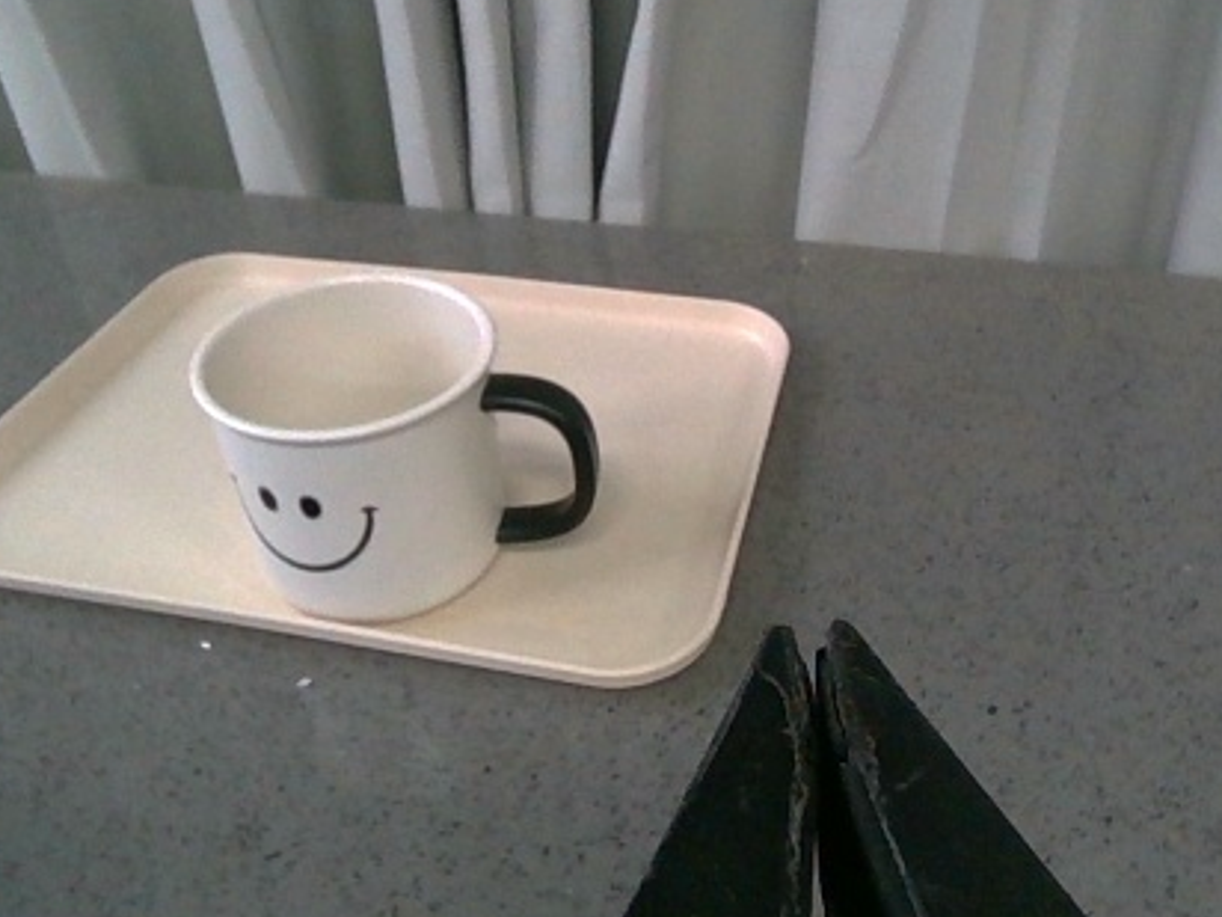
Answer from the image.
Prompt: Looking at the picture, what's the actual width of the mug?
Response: 10.0 cm

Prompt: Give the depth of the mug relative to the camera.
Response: 42.2 cm

